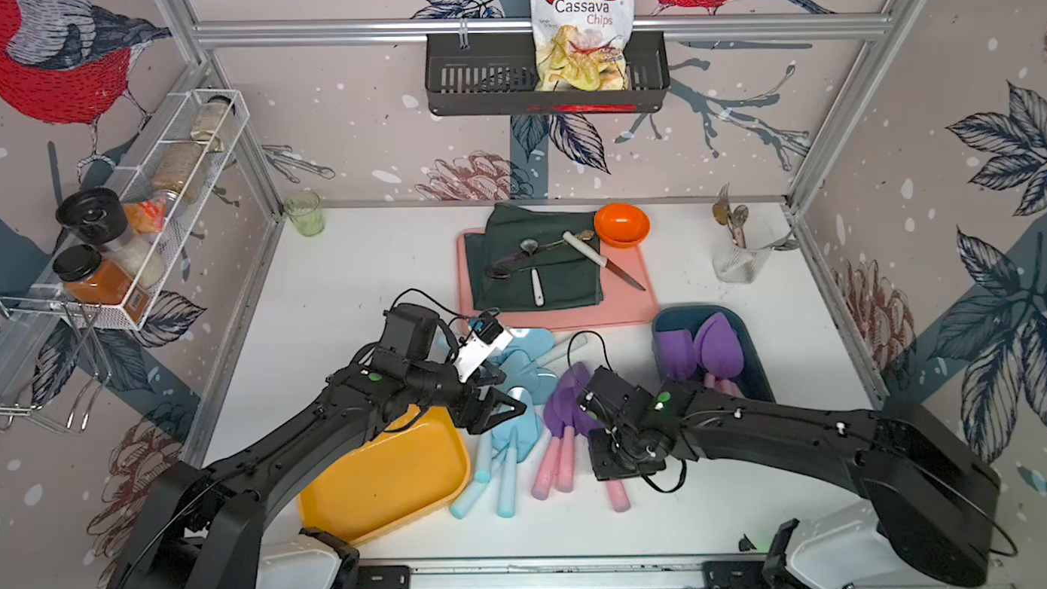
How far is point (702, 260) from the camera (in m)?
1.124
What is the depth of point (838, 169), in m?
1.151
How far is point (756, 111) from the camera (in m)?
1.128
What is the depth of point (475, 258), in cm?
112.2
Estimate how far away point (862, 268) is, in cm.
105.7
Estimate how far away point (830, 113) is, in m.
1.094
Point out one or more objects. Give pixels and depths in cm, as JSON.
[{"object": "dark metal spoon", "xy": [502, 269], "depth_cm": 110.2}, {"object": "dark green cloth", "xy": [523, 262], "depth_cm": 112.1}, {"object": "white handled small spoon", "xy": [537, 288], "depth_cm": 107.3}, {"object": "clear cup with utensils", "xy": [731, 258], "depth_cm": 103.3}, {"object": "white wire spice rack", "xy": [141, 226], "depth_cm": 69.6}, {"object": "orange bowl", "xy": [615, 224], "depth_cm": 113.1}]
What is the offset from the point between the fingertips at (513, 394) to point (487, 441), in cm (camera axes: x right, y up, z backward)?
-4.0, -8.8, -5.1
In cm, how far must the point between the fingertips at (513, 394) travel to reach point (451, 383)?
11.8
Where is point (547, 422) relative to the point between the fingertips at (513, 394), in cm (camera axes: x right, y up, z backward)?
5.7, -7.2, -9.7
